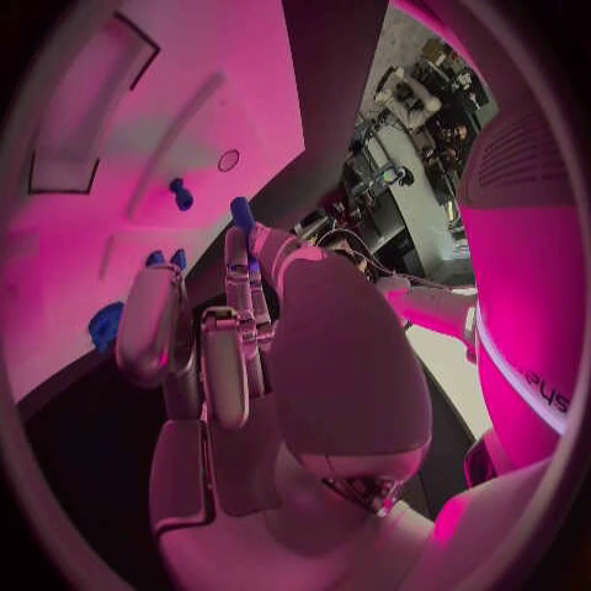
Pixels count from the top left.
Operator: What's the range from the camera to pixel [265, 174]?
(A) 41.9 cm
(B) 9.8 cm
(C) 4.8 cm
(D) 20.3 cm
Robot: D
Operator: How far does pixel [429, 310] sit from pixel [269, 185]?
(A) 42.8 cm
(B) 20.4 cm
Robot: A
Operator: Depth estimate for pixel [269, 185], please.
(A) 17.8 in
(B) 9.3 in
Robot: B
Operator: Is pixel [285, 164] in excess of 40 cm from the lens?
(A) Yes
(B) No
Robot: B
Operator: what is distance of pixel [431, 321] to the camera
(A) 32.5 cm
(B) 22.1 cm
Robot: A
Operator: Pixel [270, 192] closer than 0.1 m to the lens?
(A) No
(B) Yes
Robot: A
